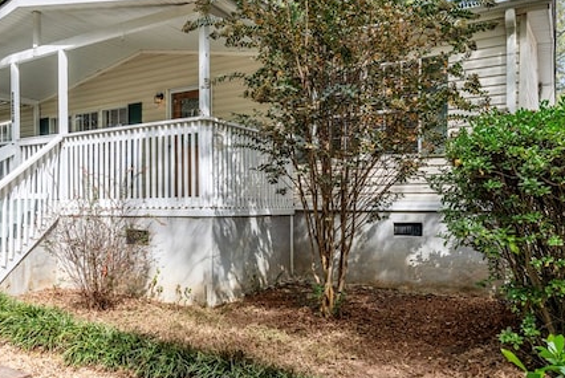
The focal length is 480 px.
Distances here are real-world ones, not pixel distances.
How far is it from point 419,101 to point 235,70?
4.54 m

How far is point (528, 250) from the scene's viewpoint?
12.0ft

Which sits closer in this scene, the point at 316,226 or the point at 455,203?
the point at 455,203

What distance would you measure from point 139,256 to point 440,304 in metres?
3.79

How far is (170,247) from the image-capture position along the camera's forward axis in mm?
5989

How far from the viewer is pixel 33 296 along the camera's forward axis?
586 cm

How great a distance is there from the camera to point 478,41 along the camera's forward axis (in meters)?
6.75

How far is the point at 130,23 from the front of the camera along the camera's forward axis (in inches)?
262

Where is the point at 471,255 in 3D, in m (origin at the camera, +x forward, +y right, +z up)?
(6.70, 2.48, -0.86)

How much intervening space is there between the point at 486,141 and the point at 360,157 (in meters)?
1.57

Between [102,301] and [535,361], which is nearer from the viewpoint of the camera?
[535,361]

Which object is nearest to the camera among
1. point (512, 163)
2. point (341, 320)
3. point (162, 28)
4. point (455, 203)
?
point (512, 163)

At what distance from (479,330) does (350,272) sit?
269cm

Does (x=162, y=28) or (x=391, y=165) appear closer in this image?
(x=391, y=165)

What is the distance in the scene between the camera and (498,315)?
530 cm

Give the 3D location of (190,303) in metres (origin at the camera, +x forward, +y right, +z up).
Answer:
(5.82, -1.13, -1.38)

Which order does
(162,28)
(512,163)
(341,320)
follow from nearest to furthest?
(512,163), (341,320), (162,28)

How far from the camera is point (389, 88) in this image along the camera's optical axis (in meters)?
4.69

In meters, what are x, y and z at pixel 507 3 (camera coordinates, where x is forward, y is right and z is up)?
(6.21, 2.81, 2.34)

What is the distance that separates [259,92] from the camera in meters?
4.83

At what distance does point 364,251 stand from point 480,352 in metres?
3.18

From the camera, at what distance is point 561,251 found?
3.58 meters

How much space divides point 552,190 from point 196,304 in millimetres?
3913
